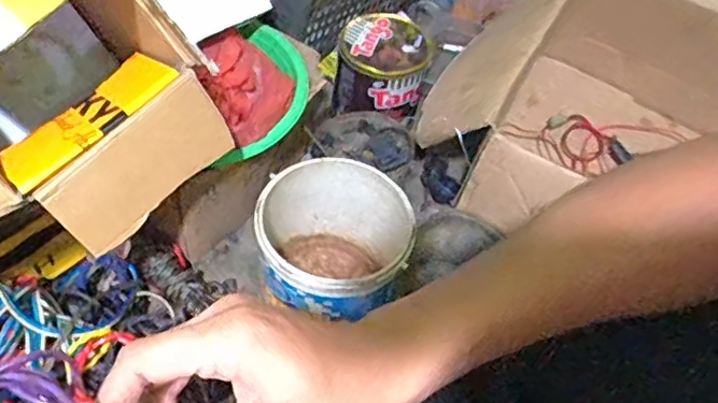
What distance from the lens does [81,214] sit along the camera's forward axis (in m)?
0.55

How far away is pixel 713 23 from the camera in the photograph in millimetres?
890

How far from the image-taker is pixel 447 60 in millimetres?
1180

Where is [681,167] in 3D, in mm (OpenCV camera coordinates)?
(160, -18, 326)

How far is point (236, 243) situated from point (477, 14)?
0.62m

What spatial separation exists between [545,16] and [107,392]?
2.622ft

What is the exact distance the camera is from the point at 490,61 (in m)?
0.88

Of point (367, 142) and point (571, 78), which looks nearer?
point (367, 142)

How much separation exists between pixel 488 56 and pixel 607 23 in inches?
8.41

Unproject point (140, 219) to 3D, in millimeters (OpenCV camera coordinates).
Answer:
(-224, 19, 604)

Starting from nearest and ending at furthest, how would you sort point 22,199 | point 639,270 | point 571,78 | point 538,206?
1. point 639,270
2. point 22,199
3. point 538,206
4. point 571,78

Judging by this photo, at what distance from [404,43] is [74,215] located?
0.61 m

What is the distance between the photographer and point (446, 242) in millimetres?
867

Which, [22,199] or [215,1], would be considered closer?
[22,199]

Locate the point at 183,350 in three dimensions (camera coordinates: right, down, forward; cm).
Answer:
(-7.0, 6.0, 23.8)

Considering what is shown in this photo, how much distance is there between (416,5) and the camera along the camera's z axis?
1.17 metres

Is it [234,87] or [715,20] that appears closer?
[234,87]

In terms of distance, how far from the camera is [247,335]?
0.24 m

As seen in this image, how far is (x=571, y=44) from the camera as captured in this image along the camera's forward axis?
1.02 meters

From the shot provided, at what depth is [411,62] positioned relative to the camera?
94.7 centimetres

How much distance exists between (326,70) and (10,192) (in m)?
0.66

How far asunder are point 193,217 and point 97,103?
23.1cm

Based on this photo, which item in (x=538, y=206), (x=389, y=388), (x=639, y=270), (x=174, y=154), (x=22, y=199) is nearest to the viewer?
(x=389, y=388)
